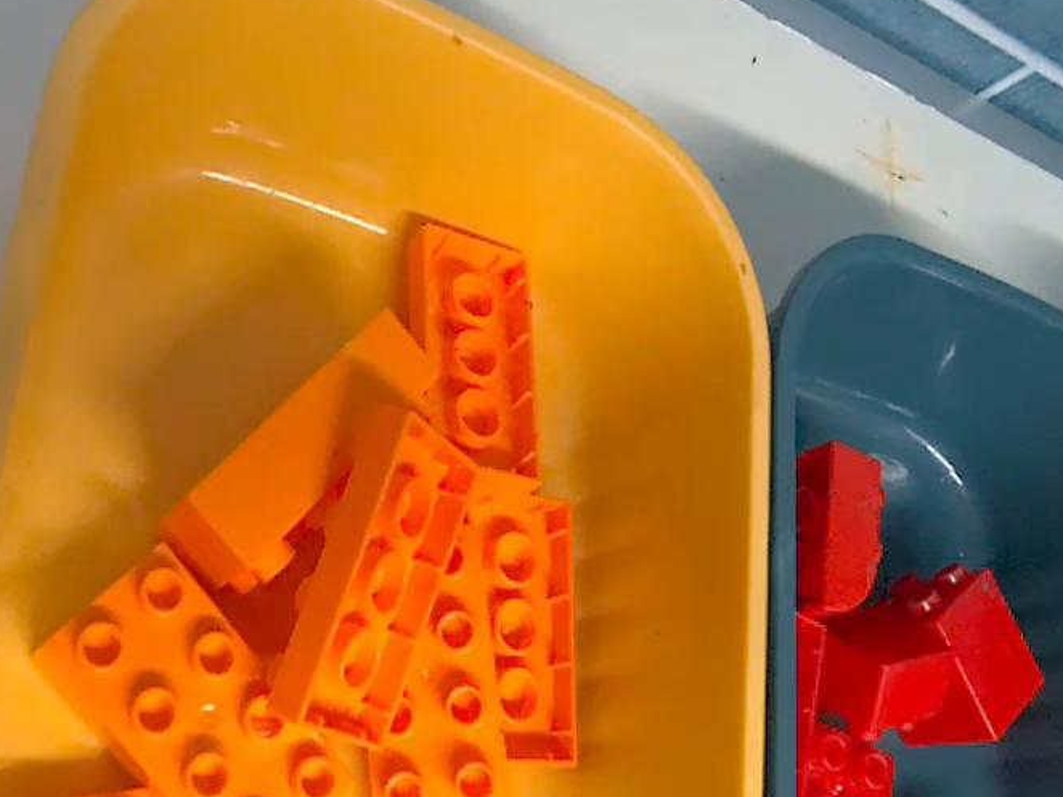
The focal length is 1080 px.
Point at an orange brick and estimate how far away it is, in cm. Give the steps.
Position in the image: (464, 275)
Edge pixels: (466, 231), (478, 462)
Apparent span = sqrt((478 - 466)^2 + (462 - 231)^2) = 231 px
Actual span: about 6.1 cm
Depth = focal length * actual span / apparent span = 1080 * 6.1 / 231 = 28.5 cm
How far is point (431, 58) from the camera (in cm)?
23.7
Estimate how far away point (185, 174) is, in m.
0.260
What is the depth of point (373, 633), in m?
0.232
